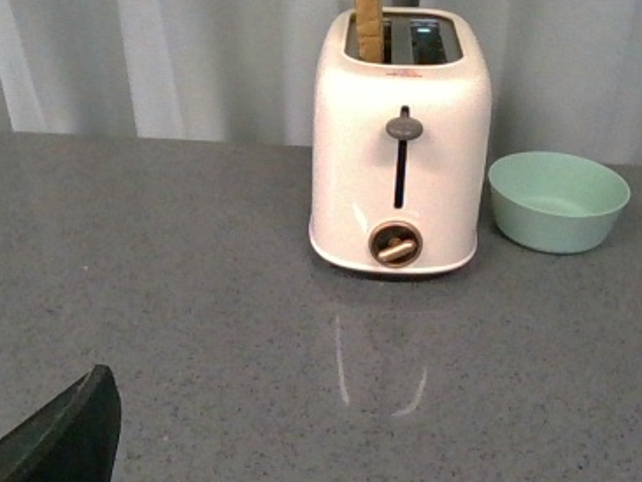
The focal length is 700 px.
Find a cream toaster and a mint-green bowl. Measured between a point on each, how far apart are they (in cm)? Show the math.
Cream toaster: at (402, 123), depth ~ 46.0 cm
Mint-green bowl: at (569, 216), depth ~ 55.8 cm
Difference across the image ~ 15.4 cm
Depth difference = 55.8 - 46.0 = 9.8 cm
Total distance = sqrt(difference across the image**2 + depth difference**2) = sqrt(15.4**2 + 9.8**2) = 18.3 cm
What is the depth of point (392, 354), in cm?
48.2
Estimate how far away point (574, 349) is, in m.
0.488
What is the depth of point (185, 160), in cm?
75.7
